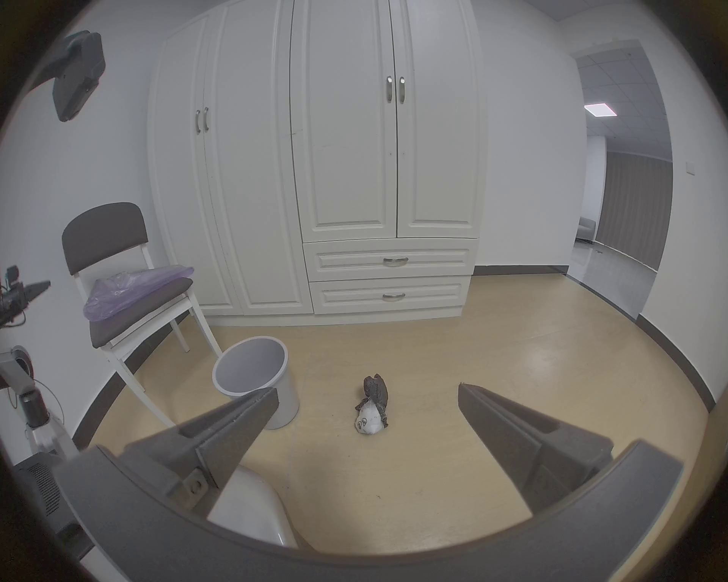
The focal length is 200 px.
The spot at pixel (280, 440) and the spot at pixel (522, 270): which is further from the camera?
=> the spot at pixel (522, 270)
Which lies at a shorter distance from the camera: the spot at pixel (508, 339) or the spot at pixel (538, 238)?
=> the spot at pixel (508, 339)
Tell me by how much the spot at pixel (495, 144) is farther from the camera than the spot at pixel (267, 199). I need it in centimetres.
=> 33.7 centimetres
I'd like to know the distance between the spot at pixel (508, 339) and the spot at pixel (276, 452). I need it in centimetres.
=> 109.3 centimetres
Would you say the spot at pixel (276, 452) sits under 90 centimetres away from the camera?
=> yes
